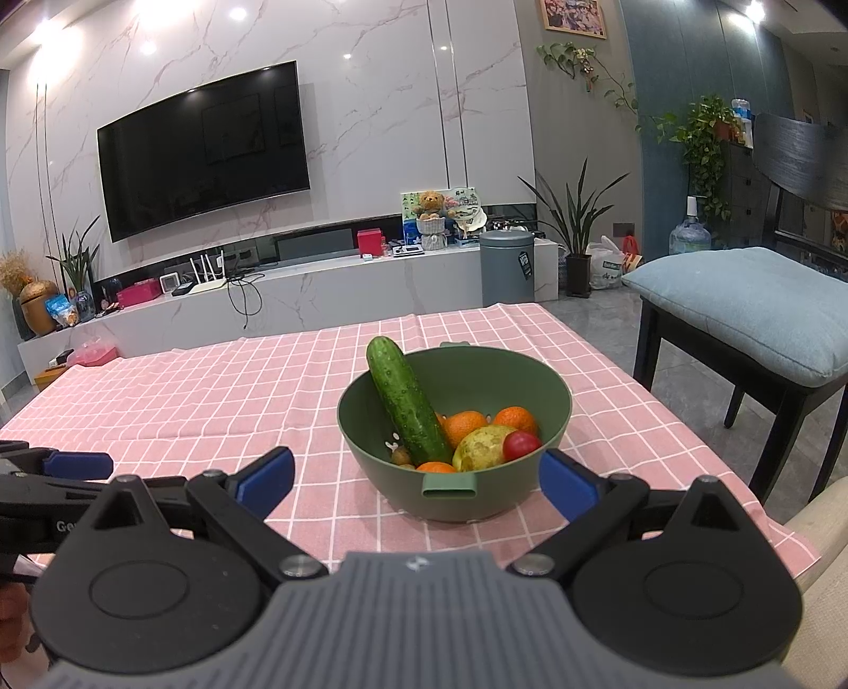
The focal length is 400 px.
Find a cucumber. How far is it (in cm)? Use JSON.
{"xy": [406, 403], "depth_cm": 34.3}
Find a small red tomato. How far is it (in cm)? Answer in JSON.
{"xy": [521, 444], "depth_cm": 27.2}
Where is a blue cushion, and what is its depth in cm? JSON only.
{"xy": [742, 313], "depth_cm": 40.2}
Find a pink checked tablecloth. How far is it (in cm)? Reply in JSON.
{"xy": [212, 403], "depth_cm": 52.5}
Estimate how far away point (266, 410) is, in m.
0.50
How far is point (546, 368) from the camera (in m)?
0.35
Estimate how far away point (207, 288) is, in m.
1.80
